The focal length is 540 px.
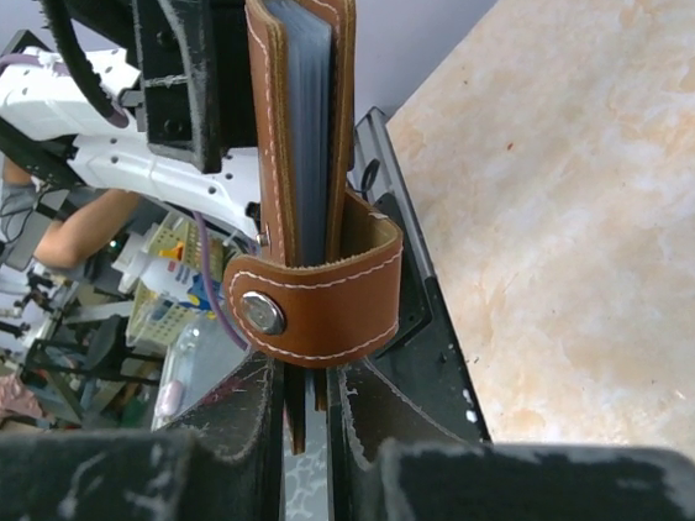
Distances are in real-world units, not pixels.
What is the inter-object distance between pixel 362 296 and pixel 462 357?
1.111 feet

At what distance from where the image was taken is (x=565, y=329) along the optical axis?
355 mm

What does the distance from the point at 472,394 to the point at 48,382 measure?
3448 millimetres

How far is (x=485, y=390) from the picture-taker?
1.259ft

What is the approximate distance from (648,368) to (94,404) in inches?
145.23

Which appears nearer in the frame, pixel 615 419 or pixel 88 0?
pixel 88 0

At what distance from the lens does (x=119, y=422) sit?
3507 millimetres

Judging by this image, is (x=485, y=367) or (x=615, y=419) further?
(x=485, y=367)

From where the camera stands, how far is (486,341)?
15.86 inches

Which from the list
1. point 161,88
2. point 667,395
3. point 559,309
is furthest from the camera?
point 559,309

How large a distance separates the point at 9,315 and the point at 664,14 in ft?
10.175

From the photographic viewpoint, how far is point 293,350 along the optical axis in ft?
0.327

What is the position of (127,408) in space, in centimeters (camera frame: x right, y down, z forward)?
(-147.4, 98.7, 351.9)

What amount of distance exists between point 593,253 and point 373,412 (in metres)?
0.326

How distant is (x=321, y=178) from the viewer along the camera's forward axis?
0.313ft

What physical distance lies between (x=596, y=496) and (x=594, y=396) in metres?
0.322

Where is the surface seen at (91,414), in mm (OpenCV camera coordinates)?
(-1670, 1003, 3415)

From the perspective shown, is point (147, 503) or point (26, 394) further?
point (26, 394)

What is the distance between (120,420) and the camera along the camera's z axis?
3.508 meters

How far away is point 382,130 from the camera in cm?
70.9

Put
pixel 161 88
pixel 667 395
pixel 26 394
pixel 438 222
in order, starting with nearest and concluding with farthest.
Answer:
1. pixel 161 88
2. pixel 667 395
3. pixel 438 222
4. pixel 26 394

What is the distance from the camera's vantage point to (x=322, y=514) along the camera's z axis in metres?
0.449

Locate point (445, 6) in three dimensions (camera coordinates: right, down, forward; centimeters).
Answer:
(12.3, -32.1, 67.3)
